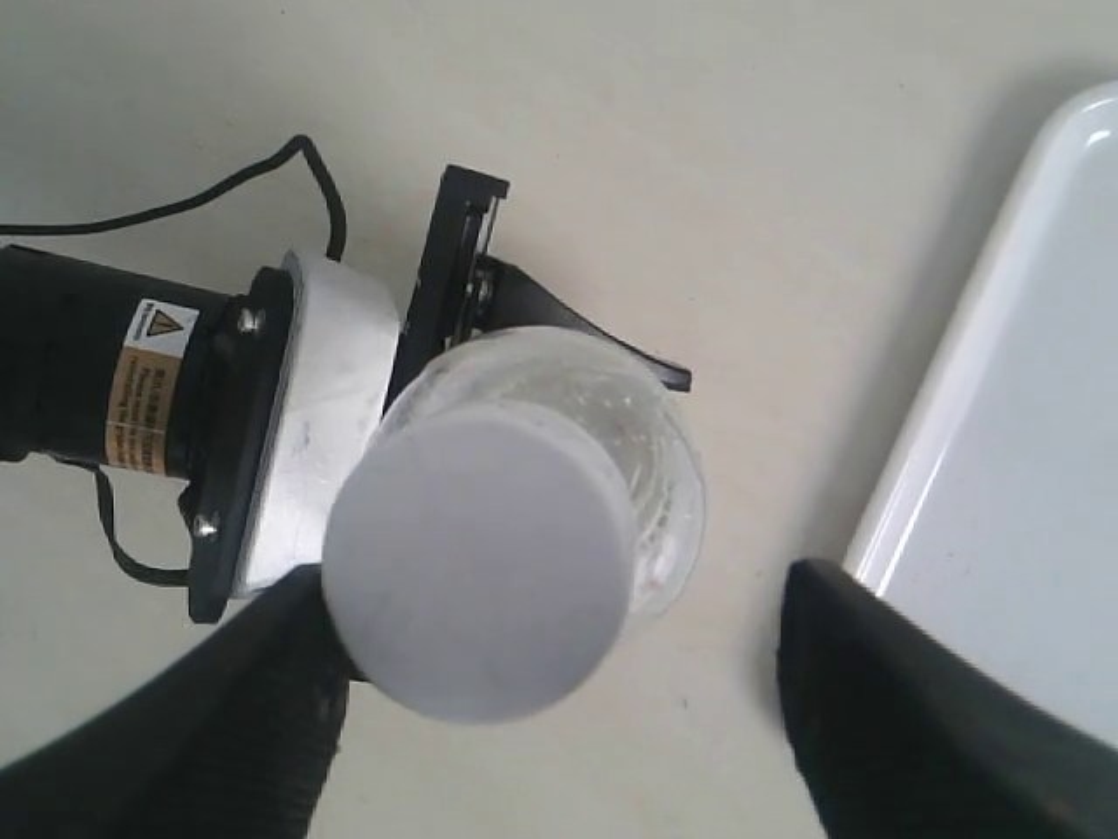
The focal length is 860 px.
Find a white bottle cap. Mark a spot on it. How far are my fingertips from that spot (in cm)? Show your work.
Where the fingertips would meet: pixel (567, 627), depth ≈ 12.0 cm
White bottle cap: pixel (483, 532), depth ≈ 10.1 cm
Forward = object depth − fingertip depth = 10.1 − 12.0 = -1.9 cm
Right of the fingertips ≈ -1.0 cm
Down from the fingertips ≈ -1.7 cm
Distance = √(forward² + right² + down²) = √((-1.9)² + (-1.0)² + (-1.7)²) = 2.7 cm
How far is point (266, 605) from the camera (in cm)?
10.2
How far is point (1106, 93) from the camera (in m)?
0.287
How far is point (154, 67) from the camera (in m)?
0.364
